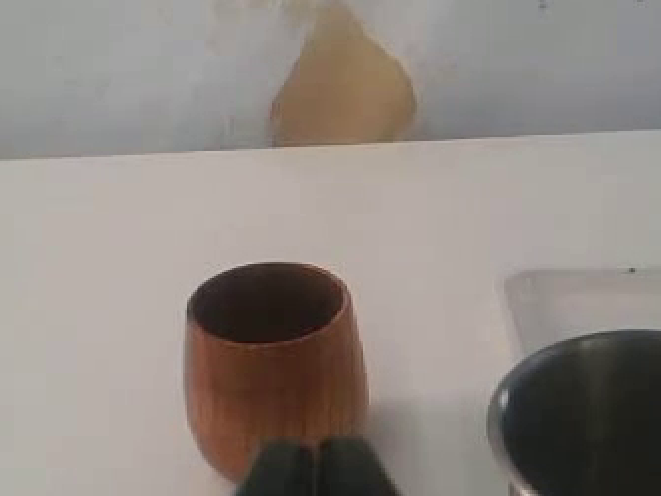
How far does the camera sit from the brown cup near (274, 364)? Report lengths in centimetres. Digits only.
35.5
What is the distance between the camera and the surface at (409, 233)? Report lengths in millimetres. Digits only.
593
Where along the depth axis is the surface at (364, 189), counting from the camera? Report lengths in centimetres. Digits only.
64.7
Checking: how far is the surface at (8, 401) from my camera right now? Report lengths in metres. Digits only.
0.462
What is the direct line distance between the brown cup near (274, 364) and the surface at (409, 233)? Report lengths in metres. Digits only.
0.252
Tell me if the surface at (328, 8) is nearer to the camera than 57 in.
yes
